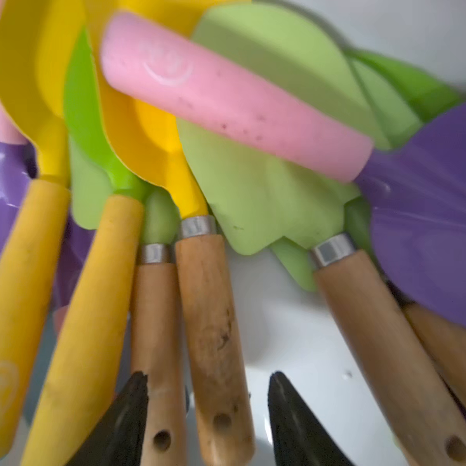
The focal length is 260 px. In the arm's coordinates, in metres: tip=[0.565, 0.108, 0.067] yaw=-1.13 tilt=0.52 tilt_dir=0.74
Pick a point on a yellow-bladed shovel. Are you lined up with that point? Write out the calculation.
Yellow-bladed shovel: pixel (207, 307)
Where the gripper would land: (213, 383)
Error right in the picture ≈ -0.002 m
Error up in the picture ≈ 0.025 m
Picture right, in the arm's axes = (cos(yaw), sin(yaw)) = (cos(-1.13), sin(-1.13)) = (0.427, -0.904)
Picture up, in the arm's axes = (-sin(yaw), cos(yaw)) = (0.904, 0.427)
Move = error right × picture right + error up × picture up = -0.002 × (0.427, -0.904) + 0.025 × (0.904, 0.427) = (0.022, 0.012) m
New position = tip + move = (0.565, 0.108) + (0.022, 0.012) = (0.587, 0.120) m
Distance to move = √(0.022² + 0.012²) = 0.025 m
Lined up (within 0.02 m)? 0.025 ≥ 0.02, so no
